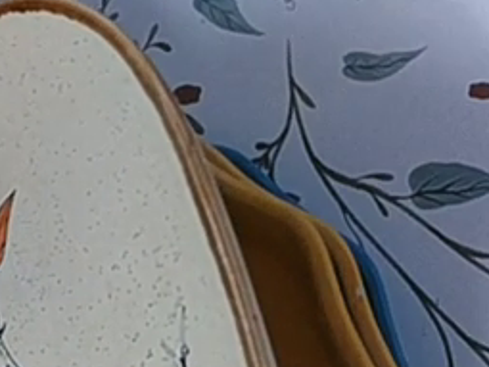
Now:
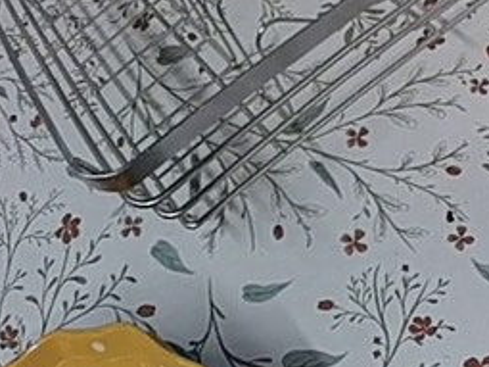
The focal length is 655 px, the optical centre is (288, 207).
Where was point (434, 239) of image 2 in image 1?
out of view
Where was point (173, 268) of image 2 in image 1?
[229, 26]
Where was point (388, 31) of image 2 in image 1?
out of view
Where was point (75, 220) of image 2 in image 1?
out of view
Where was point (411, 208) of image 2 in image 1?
out of view
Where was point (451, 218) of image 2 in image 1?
out of view
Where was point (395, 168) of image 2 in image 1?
out of view
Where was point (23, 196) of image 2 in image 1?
out of view
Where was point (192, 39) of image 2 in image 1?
out of view
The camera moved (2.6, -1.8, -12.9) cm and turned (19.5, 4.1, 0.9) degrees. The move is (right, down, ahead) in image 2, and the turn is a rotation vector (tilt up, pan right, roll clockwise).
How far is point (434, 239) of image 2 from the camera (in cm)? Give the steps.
Same point in image 1: out of view, so can't triangulate
Depth ≈ 32.4 cm
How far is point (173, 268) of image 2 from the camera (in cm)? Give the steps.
Same point in image 1: (229, 26)
Lens distortion: too large to triangulate
Depth ≈ 35.8 cm
